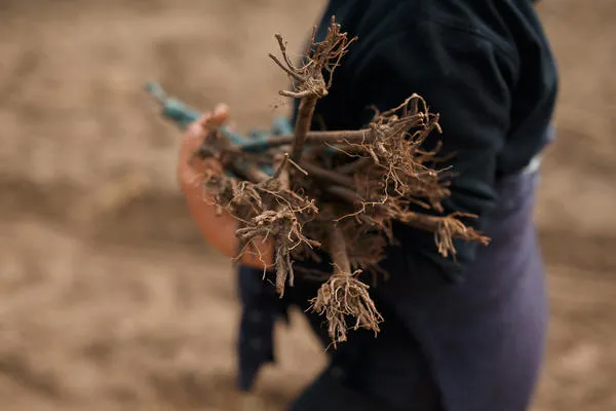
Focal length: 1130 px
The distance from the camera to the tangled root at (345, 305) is 1.25 metres.
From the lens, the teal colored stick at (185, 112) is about 1.74 metres away.
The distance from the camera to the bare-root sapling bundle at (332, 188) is 1.41 metres.
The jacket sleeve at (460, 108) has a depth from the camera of 1.39 metres.
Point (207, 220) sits 1.54 metres from the camera.
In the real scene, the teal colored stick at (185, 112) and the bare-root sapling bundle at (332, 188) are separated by 0.41 metres, point to point.
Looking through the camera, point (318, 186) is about 1.43 metres away.
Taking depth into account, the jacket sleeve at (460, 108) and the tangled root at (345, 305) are 0.31 metres apart.
